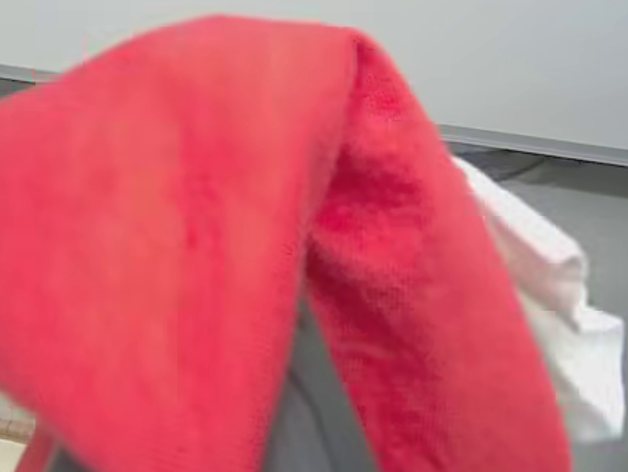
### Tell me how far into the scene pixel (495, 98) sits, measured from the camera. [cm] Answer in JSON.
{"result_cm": 71.2}

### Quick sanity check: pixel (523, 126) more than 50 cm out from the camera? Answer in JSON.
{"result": true}

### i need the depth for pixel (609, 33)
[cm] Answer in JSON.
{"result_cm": 63.7}

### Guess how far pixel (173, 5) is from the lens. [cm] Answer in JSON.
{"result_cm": 70.9}

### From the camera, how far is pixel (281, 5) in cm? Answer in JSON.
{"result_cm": 68.0}

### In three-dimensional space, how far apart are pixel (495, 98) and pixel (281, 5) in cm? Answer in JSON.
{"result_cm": 22.5}

